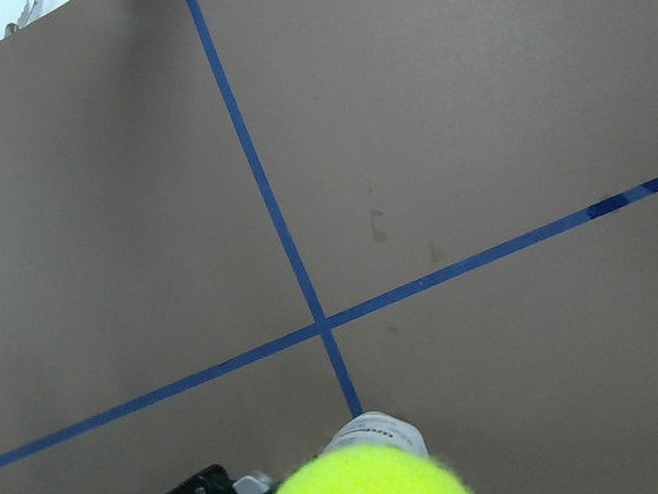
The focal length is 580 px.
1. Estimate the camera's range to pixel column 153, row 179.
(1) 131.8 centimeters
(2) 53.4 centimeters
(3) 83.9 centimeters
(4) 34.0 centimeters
2
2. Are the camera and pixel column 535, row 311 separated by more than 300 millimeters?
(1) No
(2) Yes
2
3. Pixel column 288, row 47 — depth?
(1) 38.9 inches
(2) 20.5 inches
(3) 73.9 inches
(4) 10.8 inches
2
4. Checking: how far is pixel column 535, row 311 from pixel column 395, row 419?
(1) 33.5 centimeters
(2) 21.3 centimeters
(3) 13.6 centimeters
3
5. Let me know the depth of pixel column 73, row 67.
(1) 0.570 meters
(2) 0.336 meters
1
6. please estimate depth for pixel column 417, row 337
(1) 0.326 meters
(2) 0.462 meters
2
